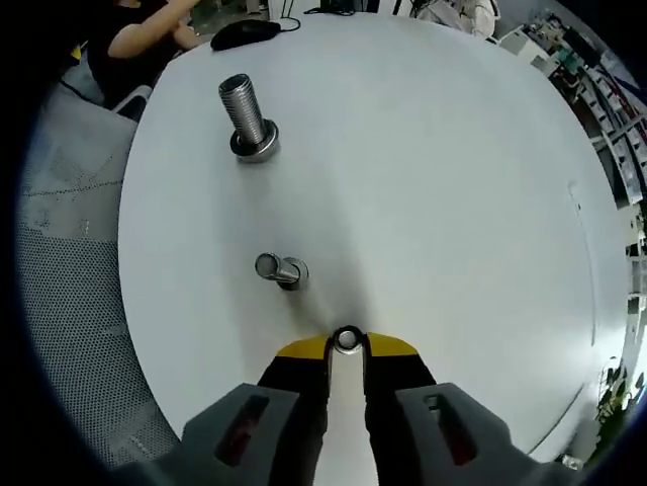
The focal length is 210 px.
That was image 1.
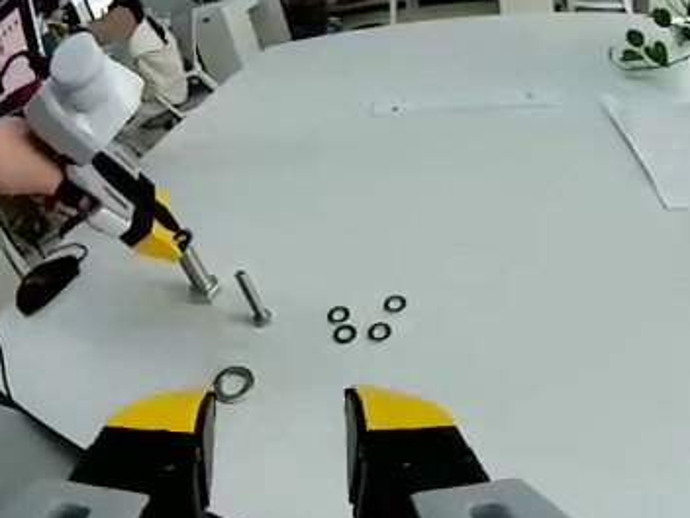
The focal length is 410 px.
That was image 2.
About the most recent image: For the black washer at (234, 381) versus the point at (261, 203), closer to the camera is the black washer at (234, 381).
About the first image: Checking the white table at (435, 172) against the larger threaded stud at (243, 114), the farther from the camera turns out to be the white table.
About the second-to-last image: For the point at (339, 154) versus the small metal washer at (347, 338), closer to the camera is the small metal washer at (347, 338).
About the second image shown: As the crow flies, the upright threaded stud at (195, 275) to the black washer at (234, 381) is 12.4 cm.
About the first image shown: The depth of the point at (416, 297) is 13.6 cm.
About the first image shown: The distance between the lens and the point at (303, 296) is 13.2 cm.
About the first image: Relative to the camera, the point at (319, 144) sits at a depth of 15.4 cm.
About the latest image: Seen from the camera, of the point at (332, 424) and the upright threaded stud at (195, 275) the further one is the upright threaded stud at (195, 275).
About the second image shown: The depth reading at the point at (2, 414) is 28.7 cm.
